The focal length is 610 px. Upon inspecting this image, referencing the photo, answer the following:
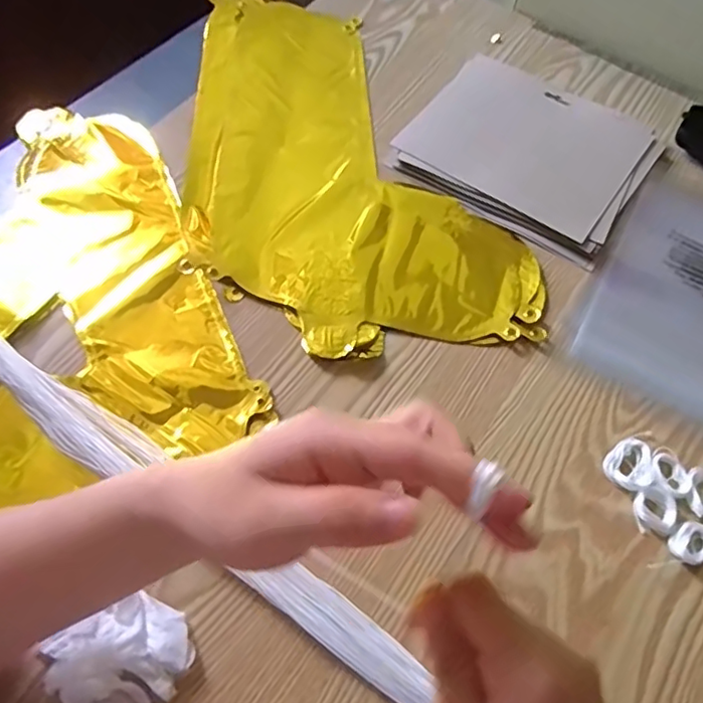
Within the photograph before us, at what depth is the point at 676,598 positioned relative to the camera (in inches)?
14.91

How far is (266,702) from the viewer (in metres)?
0.342

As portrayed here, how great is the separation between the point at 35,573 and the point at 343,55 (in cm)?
56.2

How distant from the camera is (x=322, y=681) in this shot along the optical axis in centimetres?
34.8

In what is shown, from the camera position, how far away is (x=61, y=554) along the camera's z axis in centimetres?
25.8

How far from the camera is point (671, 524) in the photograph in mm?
395

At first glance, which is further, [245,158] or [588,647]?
[245,158]

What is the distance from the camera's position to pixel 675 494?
0.407 m

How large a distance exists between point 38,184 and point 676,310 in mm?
553

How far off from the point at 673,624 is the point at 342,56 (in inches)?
22.77

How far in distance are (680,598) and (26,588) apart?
368 mm

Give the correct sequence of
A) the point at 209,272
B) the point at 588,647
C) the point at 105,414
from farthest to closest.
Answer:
1. the point at 209,272
2. the point at 105,414
3. the point at 588,647

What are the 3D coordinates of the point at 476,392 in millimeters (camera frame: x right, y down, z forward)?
(91, 30, 445)

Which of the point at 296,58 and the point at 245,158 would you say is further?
the point at 296,58

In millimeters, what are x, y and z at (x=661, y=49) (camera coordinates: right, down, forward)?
(331, -322, 642)

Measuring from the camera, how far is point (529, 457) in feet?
1.383

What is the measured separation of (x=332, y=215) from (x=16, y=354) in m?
0.267

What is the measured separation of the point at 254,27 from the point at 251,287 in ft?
1.090

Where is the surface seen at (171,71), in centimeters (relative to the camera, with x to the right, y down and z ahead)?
(-19.7, -30.6, 66.0)

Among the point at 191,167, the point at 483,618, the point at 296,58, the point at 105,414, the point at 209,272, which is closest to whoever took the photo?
the point at 483,618

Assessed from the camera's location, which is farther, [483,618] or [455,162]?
[455,162]

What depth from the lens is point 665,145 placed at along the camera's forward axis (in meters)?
0.580

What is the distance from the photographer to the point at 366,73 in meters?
0.626
